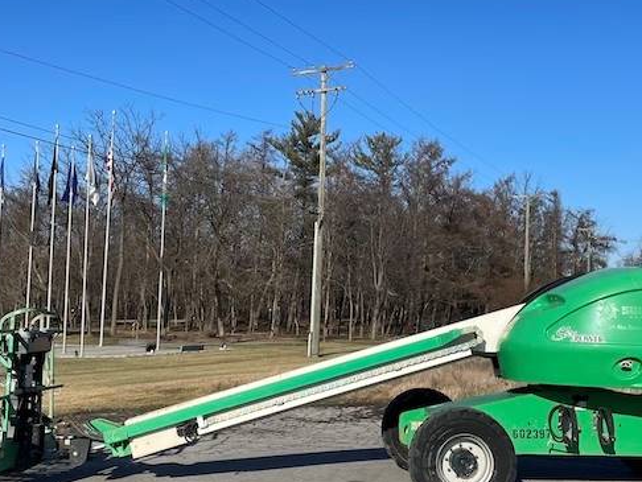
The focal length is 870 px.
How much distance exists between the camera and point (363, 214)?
2558 inches

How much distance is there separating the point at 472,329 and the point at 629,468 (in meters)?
2.69

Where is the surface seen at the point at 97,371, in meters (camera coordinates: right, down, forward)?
(-6.58, 3.85, 25.65)

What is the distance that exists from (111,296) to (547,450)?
63.9 m

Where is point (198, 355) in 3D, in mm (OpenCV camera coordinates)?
(-5171, 4874, 36856)

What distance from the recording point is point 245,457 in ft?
33.5

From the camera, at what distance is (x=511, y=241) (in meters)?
73.4

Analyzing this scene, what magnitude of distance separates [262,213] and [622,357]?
57.0m

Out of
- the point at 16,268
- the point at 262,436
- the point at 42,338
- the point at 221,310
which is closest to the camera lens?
the point at 42,338

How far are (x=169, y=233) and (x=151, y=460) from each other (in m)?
54.7

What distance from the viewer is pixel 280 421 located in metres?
13.5

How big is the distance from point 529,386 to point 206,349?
38203 mm

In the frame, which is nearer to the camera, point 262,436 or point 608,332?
point 608,332

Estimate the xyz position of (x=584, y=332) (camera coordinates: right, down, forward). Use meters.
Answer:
(2.22, 0.77, 7.22)

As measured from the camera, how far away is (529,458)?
976 cm

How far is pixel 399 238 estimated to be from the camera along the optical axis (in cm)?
6480

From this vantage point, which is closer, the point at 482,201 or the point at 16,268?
the point at 16,268

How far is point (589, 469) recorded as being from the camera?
9186mm

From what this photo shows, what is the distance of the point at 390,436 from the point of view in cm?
909

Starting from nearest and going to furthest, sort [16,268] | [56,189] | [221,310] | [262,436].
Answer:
[262,436], [56,189], [16,268], [221,310]

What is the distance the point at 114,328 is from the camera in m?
58.9

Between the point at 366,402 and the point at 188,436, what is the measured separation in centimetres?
840
